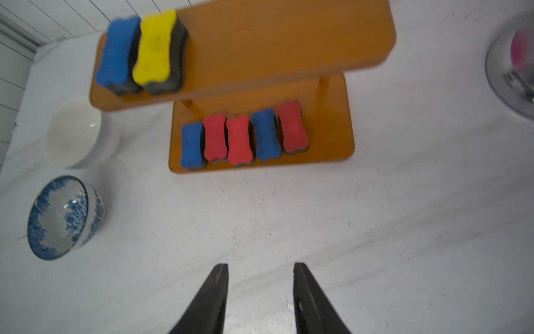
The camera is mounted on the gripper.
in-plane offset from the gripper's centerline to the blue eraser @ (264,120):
0.4 centimeters right, 2.3 centimeters up
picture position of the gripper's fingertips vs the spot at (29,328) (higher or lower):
higher
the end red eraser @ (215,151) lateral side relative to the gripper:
left
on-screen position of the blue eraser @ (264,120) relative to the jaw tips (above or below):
above
